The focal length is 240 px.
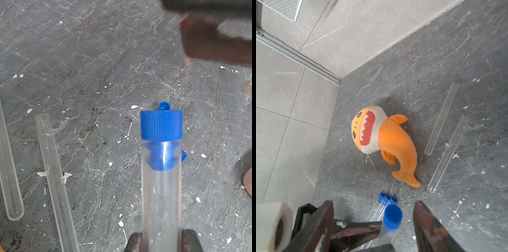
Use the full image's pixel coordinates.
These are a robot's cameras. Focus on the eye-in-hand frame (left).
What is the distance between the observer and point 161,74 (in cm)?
34.3

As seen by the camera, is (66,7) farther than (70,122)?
Yes

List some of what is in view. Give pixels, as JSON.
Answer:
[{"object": "lifted tube", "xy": [161, 197]}]

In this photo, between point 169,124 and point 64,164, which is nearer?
point 169,124

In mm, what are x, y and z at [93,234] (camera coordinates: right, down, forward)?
(-28, 95, 243)

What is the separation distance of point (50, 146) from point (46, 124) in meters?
0.028

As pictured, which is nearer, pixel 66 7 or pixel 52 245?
pixel 52 245

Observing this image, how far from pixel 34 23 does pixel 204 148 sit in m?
0.296

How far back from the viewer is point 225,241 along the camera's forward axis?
24.2 cm

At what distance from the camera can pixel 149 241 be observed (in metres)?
0.088

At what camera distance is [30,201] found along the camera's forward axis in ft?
0.838

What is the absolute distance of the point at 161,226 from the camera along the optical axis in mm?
87

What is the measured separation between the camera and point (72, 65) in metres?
0.340

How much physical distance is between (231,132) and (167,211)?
9.90 inches

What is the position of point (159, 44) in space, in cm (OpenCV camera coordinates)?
(5.5, -12.2, 37.3)

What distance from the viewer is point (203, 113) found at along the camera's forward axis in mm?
316

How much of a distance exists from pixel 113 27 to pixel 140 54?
6.5 centimetres

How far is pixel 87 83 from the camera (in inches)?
12.89
